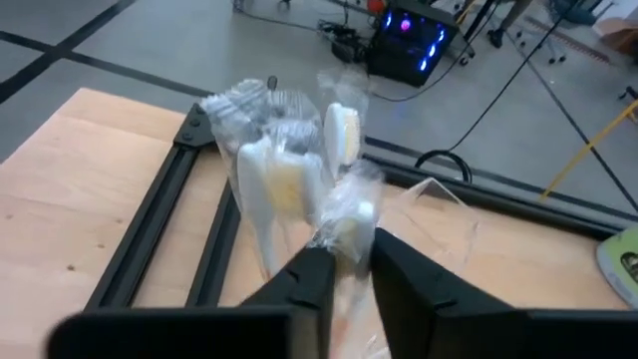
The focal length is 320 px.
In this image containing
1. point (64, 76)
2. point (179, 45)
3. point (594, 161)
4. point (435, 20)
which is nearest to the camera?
point (64, 76)

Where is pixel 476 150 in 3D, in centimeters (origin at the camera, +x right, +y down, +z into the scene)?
(101.3, -21.3, 210.9)

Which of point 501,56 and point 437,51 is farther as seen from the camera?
point 501,56

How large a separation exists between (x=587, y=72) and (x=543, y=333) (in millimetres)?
5362

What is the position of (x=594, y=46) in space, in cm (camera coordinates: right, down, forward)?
(392.3, -195.6, 459.3)

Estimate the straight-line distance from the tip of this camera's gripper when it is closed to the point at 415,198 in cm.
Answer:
27.8

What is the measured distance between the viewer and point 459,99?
98.91 inches

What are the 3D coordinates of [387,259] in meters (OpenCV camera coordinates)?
(0.017, 0.020, 0.084)

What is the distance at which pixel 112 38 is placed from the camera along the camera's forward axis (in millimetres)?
1749

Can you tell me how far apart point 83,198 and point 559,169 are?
2763 mm

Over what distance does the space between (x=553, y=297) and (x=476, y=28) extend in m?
3.336

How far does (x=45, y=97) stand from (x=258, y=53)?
115.2cm

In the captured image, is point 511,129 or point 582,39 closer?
point 511,129

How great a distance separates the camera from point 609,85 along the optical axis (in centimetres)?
390.7

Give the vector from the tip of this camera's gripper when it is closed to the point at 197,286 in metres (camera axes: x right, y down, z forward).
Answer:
(-0.094, 0.052, 0.109)

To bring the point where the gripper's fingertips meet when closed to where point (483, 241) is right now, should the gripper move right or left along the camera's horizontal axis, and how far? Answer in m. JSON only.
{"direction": "right", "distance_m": 0.172}

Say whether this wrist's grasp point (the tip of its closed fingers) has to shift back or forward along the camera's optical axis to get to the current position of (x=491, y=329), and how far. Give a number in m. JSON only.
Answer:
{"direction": "back", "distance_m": 0.068}

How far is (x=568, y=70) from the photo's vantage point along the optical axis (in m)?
3.817

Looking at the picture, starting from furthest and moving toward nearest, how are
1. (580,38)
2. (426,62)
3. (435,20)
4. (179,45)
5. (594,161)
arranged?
(580,38) → (594,161) → (426,62) → (435,20) → (179,45)

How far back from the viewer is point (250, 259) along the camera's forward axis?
10.43 inches

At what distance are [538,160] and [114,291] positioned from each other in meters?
2.669

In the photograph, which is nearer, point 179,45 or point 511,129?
point 179,45

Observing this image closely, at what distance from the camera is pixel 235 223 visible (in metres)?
0.268

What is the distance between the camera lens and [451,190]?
0.380 m

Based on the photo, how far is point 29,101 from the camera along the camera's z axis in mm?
1331

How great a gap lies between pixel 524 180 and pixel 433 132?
2.152ft

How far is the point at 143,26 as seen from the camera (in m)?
1.906
